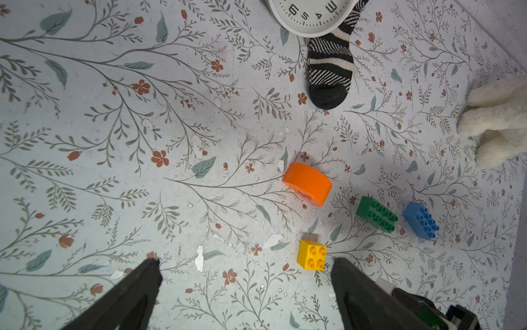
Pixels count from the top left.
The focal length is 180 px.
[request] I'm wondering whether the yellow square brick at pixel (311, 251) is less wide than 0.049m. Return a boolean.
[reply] True
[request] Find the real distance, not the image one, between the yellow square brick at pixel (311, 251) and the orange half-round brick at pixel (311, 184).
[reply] Around 0.089m.
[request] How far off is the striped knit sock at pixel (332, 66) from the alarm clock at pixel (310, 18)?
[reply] Around 0.068m.
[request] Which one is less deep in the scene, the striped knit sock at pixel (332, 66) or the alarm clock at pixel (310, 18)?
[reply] The alarm clock.
